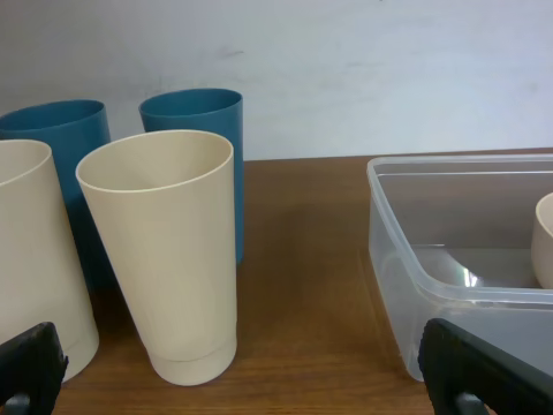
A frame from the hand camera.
Between pixel (452, 134) and pixel (260, 283), the one that lies farther from the camera is pixel (452, 134).
Depth-wise, of pixel (174, 48) and pixel (378, 253), the nearer is pixel (378, 253).
The depth of pixel (493, 202) is 15.0 inches.
When pixel (179, 51) and pixel (40, 126) are compared by camera distance, the farther is pixel (179, 51).
The Euclidean distance from pixel (40, 126) to pixel (174, 48) measures 11.4 inches.
